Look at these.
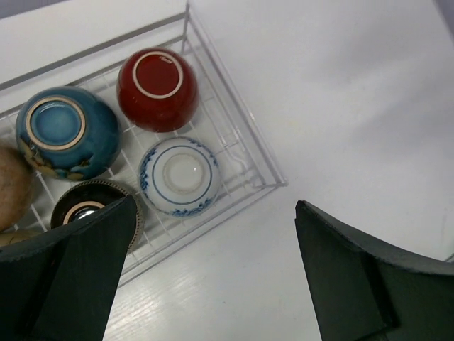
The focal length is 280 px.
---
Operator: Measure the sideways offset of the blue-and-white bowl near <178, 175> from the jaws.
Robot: left 5.3 centimeters
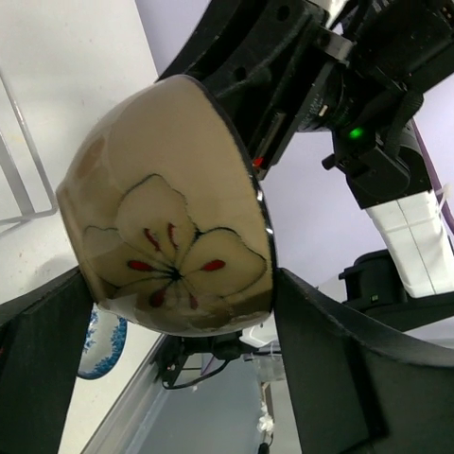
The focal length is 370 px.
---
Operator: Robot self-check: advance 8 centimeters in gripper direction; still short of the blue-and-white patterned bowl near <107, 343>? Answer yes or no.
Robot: yes
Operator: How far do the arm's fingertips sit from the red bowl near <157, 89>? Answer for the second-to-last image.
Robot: 23.7 centimeters
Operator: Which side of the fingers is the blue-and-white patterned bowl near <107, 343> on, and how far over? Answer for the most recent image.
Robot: left 11.0 centimeters
